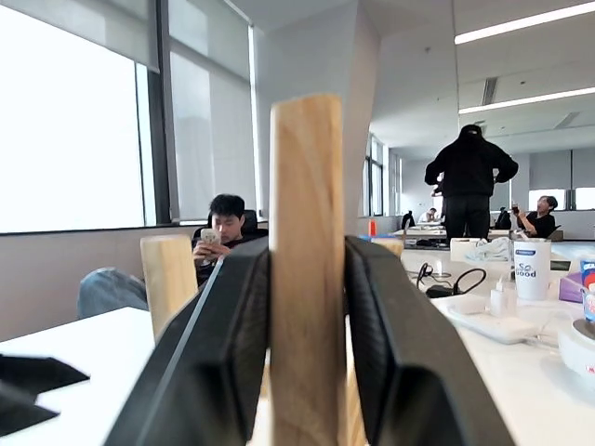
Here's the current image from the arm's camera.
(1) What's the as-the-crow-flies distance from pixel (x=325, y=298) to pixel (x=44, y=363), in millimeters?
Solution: 221
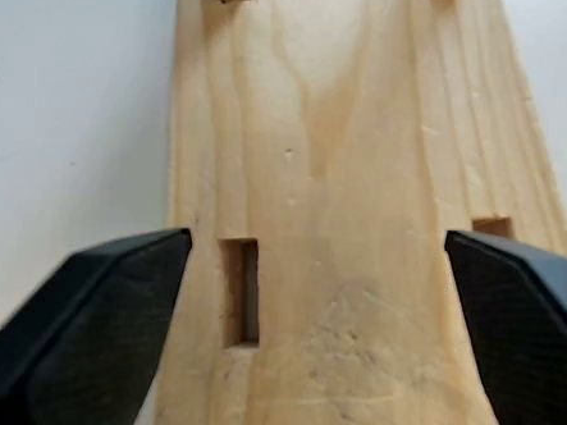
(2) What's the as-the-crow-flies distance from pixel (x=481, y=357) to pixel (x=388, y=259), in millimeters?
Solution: 45
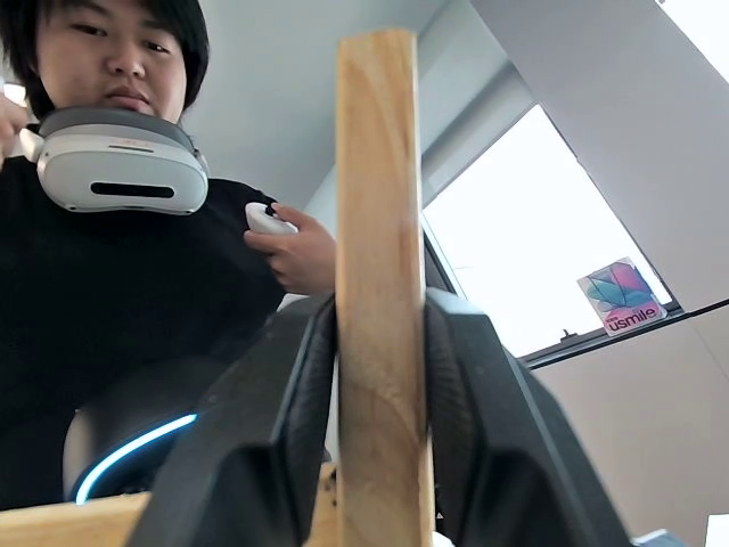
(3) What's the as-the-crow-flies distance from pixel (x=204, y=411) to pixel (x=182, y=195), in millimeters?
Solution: 373
